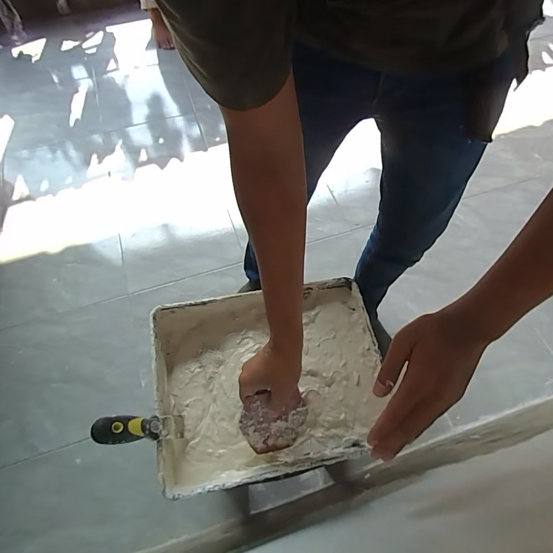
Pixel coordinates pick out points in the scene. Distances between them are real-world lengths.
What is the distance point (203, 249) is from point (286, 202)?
880mm

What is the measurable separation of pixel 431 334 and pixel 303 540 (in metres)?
0.307

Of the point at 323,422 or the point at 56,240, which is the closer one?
the point at 323,422

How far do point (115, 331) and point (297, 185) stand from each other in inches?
34.36

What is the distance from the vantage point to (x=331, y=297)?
63.9 cm

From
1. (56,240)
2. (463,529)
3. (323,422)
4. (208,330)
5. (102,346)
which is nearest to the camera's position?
(463,529)

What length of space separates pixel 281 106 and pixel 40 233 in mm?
1223

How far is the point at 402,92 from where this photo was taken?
50.1 centimetres

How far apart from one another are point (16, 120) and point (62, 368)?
1.142 meters

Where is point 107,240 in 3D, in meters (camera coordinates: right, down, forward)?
(-0.585, -0.126, 1.229)

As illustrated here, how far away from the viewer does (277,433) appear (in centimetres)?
51.1

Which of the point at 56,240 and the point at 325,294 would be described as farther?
the point at 56,240

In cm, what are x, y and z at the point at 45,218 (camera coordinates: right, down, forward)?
(-83.8, -21.2, 128.3)

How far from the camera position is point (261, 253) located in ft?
1.390

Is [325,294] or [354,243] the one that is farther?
[354,243]

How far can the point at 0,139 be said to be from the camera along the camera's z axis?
4.671 ft

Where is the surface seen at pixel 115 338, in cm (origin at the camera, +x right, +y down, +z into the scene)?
(-47.9, 18.3, 105.0)

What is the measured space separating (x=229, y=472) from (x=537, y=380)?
1.000 m

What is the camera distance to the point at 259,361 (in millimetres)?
457

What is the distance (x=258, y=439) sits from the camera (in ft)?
1.653

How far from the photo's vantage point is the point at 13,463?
91.2cm

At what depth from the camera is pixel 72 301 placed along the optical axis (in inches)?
44.34

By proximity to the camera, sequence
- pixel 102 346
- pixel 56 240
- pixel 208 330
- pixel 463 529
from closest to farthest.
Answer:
pixel 463 529 → pixel 208 330 → pixel 102 346 → pixel 56 240
